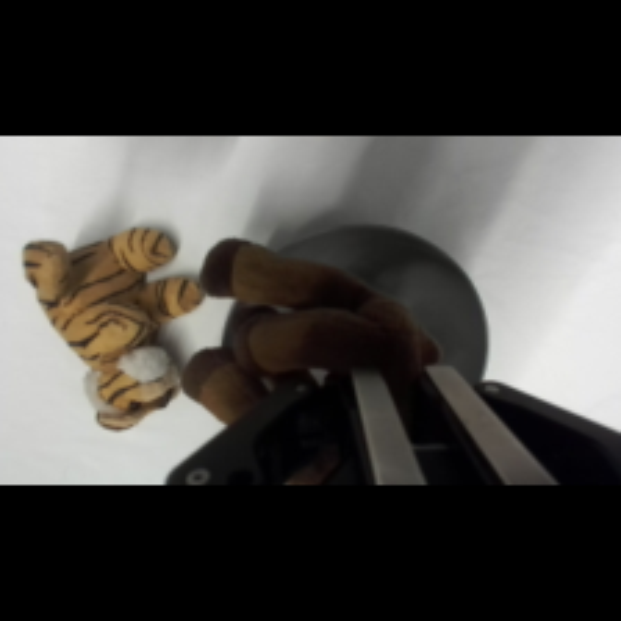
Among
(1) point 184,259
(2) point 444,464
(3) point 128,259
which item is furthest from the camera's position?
(1) point 184,259

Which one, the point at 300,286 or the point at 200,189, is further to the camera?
the point at 200,189

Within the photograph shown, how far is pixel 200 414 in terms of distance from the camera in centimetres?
29.1

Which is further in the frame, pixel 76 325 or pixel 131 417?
pixel 131 417

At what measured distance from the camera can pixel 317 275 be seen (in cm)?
13.4

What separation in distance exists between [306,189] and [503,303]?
0.186 metres

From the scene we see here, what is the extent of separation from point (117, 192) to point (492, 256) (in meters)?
0.288

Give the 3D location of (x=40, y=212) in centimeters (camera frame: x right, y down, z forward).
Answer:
(-19.6, -7.5, 24.3)

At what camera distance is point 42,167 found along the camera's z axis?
235 millimetres

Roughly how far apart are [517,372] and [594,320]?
0.078m

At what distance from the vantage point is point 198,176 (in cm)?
24.1

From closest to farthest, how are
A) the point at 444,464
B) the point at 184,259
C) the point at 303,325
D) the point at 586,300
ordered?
1. the point at 444,464
2. the point at 303,325
3. the point at 184,259
4. the point at 586,300

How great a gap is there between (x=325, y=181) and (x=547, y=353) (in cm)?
24.2

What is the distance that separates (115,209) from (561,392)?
0.404 metres

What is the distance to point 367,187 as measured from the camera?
0.818 ft

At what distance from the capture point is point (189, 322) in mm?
269

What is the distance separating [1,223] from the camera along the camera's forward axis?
0.243 metres

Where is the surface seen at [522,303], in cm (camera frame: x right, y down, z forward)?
(17.6, -0.9, 28.0)

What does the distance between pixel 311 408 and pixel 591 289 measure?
0.295 m

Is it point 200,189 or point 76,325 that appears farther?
point 200,189

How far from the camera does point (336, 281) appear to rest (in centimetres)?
13.5

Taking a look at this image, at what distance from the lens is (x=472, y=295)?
0.708 ft

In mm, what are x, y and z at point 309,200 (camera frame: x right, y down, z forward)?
(-2, -85, 250)
